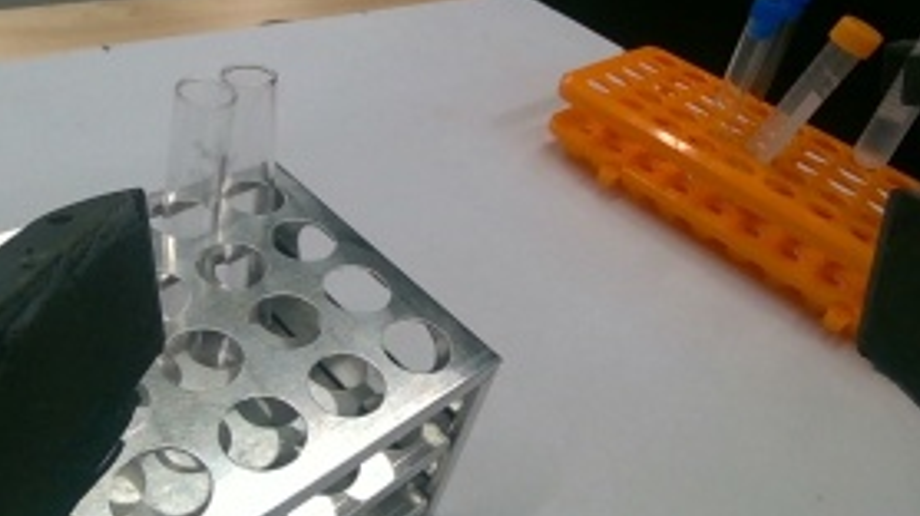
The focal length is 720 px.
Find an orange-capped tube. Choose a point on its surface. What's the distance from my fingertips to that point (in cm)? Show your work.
Where the fingertips would meet: pixel (498, 243), depth ~ 11.2 cm
Orange-capped tube: pixel (855, 41), depth ~ 33.6 cm
Ahead = object depth - fingertip depth = 33.6 - 11.2 = 22.4 cm
Right of the fingertips ~ 19.1 cm
Down from the fingertips ~ -8.2 cm
Straight-line distance = sqrt(ahead**2 + right**2 + down**2) = sqrt(22.4**2 + 19.1**2 + (-8.2)**2) = 30.6 cm
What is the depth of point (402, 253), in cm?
32.7
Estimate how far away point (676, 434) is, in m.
0.277
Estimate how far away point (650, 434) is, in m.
0.274
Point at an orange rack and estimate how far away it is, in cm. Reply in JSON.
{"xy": [785, 213], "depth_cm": 35.0}
